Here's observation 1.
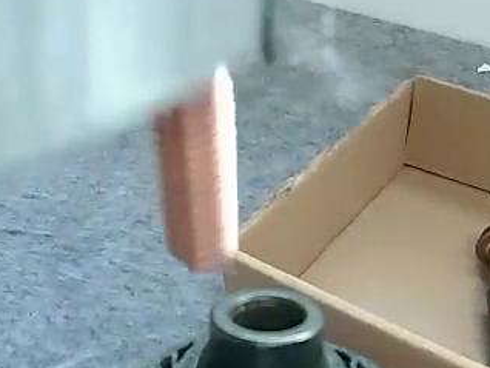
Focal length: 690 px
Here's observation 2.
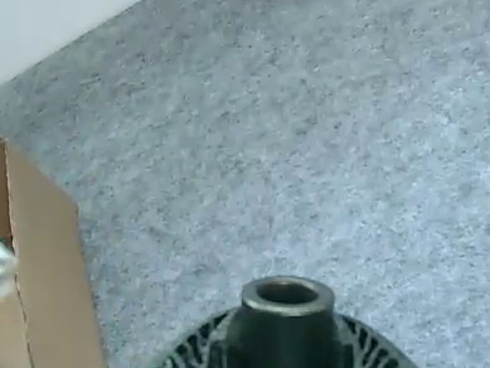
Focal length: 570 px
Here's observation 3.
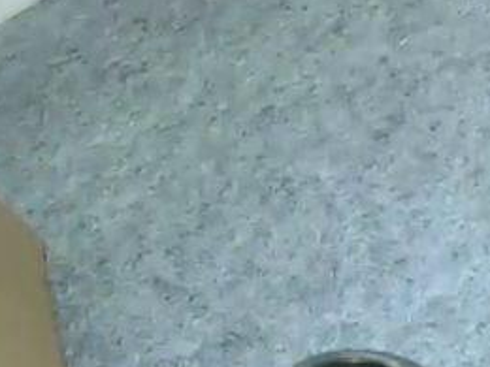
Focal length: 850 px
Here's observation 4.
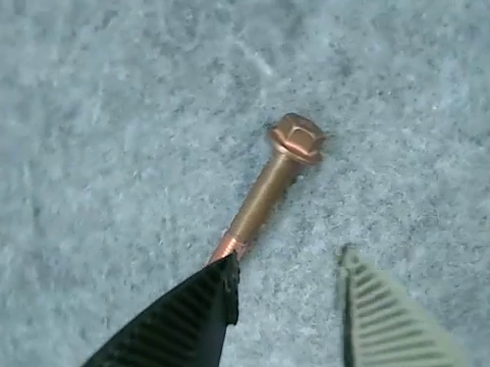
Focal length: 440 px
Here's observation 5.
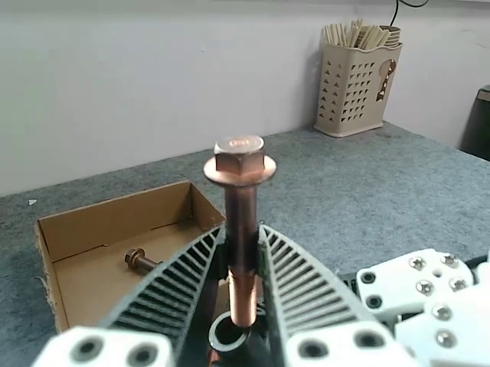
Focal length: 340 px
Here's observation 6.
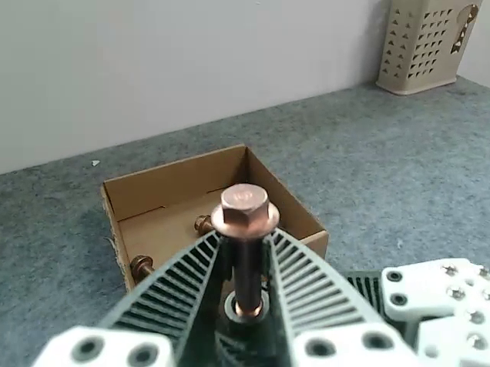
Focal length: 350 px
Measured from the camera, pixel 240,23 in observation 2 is 36.2 centimeters away.
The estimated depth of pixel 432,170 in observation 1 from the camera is 35.3 centimeters.
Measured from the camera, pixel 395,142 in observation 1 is 34.4 centimeters away.
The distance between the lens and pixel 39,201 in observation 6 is 38.5 centimeters.
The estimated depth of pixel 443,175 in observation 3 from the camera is 25.6 centimeters.
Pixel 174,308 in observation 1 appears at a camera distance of 29.4 centimeters.
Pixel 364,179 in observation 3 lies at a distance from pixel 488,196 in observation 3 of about 4.3 centimeters.
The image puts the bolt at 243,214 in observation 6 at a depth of 11.0 centimeters.
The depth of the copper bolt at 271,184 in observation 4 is 15.7 centimeters.
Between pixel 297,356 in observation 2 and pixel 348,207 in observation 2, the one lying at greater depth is pixel 348,207 in observation 2.
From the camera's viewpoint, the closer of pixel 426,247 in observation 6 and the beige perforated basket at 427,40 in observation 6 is pixel 426,247 in observation 6.
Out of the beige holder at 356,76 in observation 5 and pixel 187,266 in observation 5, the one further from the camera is the beige holder at 356,76 in observation 5.
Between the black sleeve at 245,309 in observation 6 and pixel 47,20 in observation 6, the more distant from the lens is pixel 47,20 in observation 6.
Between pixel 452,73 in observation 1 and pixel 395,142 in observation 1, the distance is 12.4 centimeters.
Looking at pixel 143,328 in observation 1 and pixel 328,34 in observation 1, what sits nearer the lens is pixel 143,328 in observation 1.
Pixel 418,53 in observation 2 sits 28.1 centimeters from the camera.
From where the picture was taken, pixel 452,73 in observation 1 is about 44.1 centimeters away.
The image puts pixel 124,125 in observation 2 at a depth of 34.6 centimeters.
